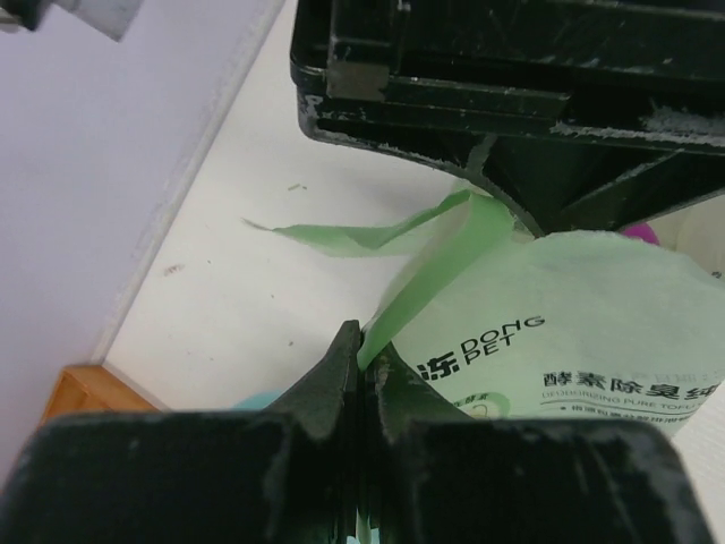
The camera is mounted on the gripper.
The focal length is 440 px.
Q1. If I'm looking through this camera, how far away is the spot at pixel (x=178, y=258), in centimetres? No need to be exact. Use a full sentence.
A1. From the lens, the spot at pixel (x=178, y=258) is about 54cm away.

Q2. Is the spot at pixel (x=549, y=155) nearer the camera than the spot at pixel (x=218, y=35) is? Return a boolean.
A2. True

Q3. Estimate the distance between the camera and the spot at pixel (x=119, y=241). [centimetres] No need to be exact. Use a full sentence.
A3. The distance between the lens and the spot at pixel (x=119, y=241) is 51cm.

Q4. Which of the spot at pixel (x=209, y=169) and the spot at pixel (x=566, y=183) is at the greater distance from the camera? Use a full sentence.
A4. Comparing how far the spot at pixel (x=209, y=169) and the spot at pixel (x=566, y=183) are from the camera, the farther is the spot at pixel (x=209, y=169).

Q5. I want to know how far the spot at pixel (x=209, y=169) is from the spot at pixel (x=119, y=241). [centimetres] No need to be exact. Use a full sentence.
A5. Between the spot at pixel (x=209, y=169) and the spot at pixel (x=119, y=241), the distance is 13cm.

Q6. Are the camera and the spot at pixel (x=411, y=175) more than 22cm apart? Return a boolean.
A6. True

